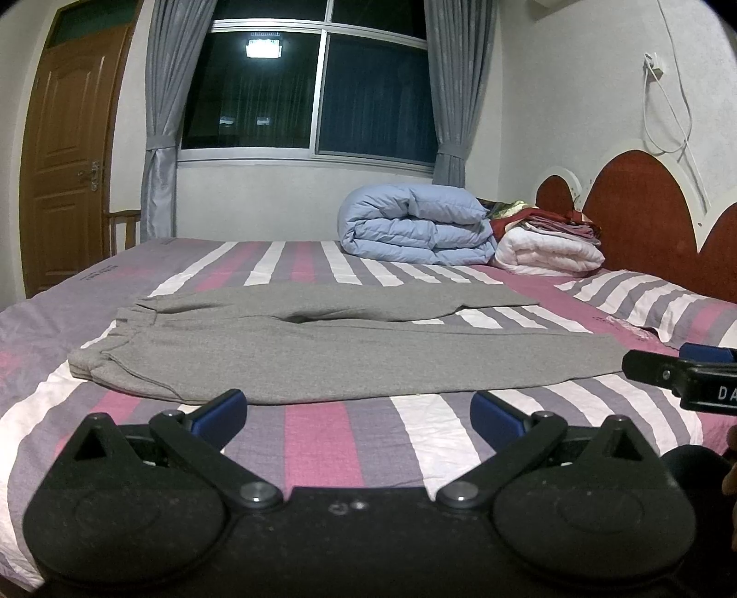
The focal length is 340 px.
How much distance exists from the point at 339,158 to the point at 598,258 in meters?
1.497

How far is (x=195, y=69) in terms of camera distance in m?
1.422

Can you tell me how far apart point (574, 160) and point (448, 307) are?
1384 millimetres

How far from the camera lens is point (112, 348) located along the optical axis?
1.134ft

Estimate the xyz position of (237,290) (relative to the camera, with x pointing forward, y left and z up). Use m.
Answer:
(0.593, 0.223, 0.043)

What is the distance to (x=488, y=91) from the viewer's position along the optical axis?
1875mm

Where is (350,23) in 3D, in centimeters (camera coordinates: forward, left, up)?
(161.6, 7.4, 186.8)

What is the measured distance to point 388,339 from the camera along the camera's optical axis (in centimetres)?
49.1

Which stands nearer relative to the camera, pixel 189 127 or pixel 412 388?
pixel 412 388

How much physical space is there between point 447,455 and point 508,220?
3.604 feet

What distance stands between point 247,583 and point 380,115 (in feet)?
7.348

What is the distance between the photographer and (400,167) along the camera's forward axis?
78.31 inches

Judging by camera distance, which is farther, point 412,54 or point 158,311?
point 412,54

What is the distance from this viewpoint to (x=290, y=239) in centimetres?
193.7

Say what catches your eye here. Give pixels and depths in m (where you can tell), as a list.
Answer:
- folded light-blue duvet [415,230]: 1.126 m
- window [309,92]
- wooden door [65,152]
- striped bed [323,433]: 0.280 m

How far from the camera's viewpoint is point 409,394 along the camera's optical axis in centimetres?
35.8

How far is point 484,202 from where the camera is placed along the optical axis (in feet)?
4.532

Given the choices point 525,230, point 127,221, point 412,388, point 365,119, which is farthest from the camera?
point 365,119
